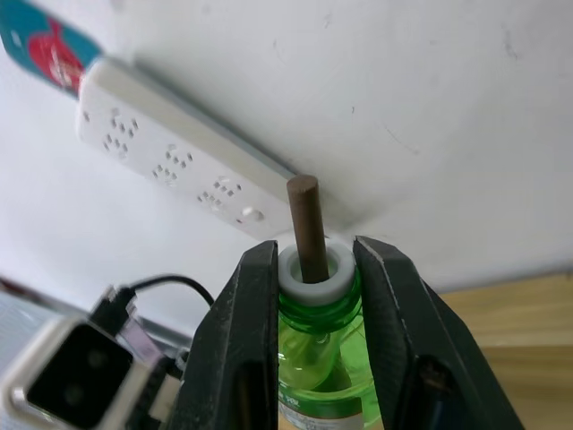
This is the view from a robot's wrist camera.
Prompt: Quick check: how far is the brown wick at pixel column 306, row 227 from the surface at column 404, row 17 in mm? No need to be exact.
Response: 140 mm

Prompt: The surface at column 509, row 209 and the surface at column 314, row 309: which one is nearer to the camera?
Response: The surface at column 314, row 309

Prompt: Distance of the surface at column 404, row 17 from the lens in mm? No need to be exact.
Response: 167 mm

